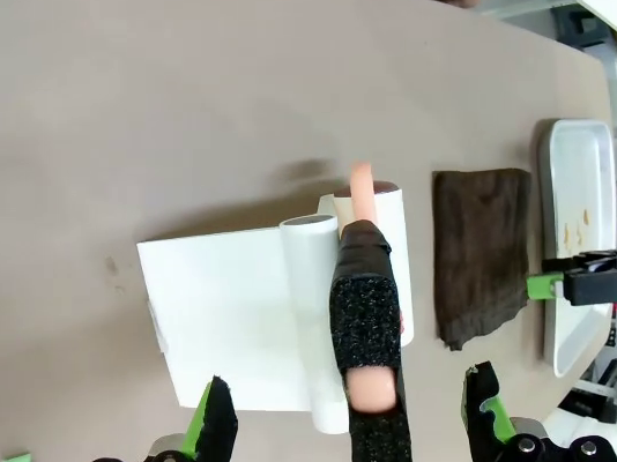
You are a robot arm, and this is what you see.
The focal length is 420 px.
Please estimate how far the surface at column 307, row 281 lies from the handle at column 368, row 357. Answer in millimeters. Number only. 66
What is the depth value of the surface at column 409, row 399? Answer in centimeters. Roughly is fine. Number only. 35
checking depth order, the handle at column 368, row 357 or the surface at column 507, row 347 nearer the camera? handle at column 368, row 357
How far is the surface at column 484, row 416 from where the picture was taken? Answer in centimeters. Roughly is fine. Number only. 10
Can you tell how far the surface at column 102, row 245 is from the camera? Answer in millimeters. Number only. 205
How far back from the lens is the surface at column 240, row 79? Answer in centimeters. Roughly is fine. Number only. 24
